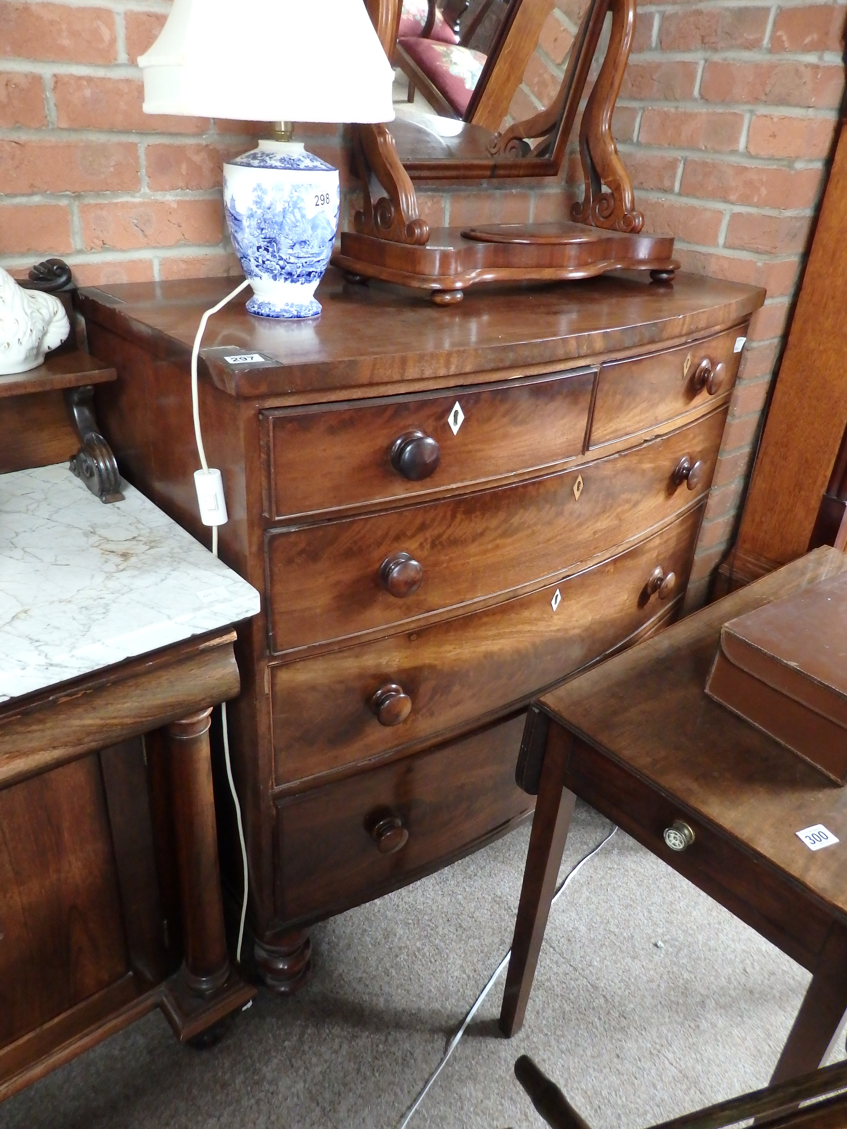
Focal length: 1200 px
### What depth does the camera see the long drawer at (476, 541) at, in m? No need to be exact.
1.9

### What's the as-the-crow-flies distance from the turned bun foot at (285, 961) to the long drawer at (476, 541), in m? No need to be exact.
0.8

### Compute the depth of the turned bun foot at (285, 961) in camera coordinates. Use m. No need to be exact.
2.0

